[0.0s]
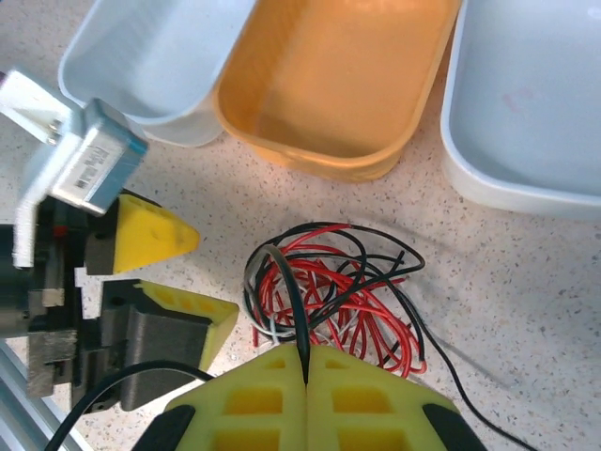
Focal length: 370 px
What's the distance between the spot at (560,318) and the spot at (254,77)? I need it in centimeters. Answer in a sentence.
The spot at (254,77) lies at a distance from the spot at (560,318) of about 31.3 cm.
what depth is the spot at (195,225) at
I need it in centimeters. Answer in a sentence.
Seen from the camera, the spot at (195,225) lies at a depth of 33.4 cm.
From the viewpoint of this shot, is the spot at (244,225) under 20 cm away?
no
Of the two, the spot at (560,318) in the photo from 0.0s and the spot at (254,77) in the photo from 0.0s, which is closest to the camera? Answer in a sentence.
Of the two, the spot at (560,318) in the photo from 0.0s and the spot at (254,77) in the photo from 0.0s, the one nearest the camera is the spot at (560,318) in the photo from 0.0s.
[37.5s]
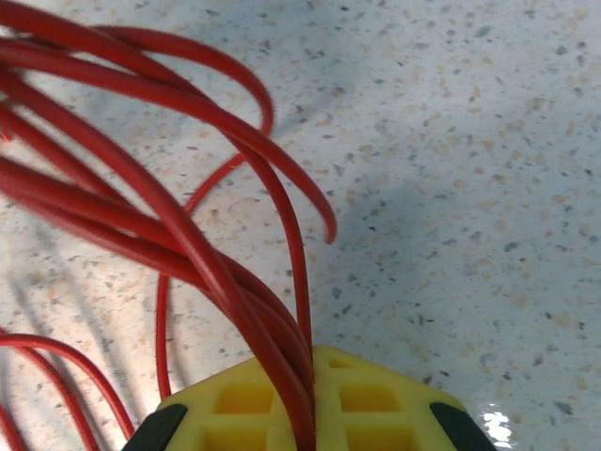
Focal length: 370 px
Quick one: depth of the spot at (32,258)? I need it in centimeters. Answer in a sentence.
As far as I can tell, the spot at (32,258) is 12.0 cm from the camera.
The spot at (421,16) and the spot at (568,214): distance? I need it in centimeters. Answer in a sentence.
Between the spot at (421,16) and the spot at (568,214), the distance is 6.7 cm.
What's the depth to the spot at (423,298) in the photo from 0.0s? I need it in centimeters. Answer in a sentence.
The distance from the camera to the spot at (423,298) in the photo from 0.0s is 28.2 cm.
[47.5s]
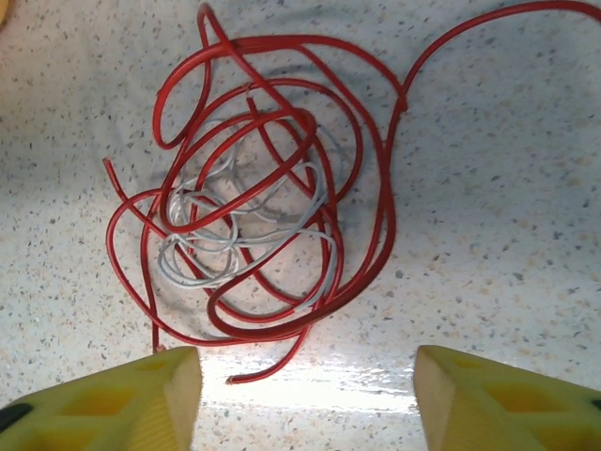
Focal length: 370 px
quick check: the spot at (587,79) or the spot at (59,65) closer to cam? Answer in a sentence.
When the spot at (587,79) and the spot at (59,65) are compared by distance to the camera, the closer is the spot at (587,79).
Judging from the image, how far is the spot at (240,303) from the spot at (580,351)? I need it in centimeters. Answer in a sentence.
As the crow flies, the spot at (240,303) to the spot at (580,351) is 15.4 cm.
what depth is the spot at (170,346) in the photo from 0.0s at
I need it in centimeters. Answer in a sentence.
Seen from the camera, the spot at (170,346) in the photo from 0.0s lies at a depth of 16.6 cm.
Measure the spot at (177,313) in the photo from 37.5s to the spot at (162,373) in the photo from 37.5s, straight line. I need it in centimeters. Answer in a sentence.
The segment joining the spot at (177,313) in the photo from 37.5s and the spot at (162,373) in the photo from 37.5s has a length of 1.8 cm.
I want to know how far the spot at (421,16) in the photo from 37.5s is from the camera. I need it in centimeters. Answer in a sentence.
As far as I can tell, the spot at (421,16) in the photo from 37.5s is 10.2 cm from the camera.
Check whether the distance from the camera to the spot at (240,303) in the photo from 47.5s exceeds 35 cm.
no
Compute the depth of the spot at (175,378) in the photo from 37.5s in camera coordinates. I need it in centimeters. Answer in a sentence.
The depth at the spot at (175,378) in the photo from 37.5s is 11.1 cm.
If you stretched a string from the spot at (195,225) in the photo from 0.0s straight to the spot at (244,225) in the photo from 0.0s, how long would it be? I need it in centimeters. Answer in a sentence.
Between the spot at (195,225) in the photo from 0.0s and the spot at (244,225) in the photo from 0.0s, the distance is 4.6 cm.
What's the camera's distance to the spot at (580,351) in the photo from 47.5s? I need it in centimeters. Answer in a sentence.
The distance between the lens and the spot at (580,351) in the photo from 47.5s is 15.3 cm.
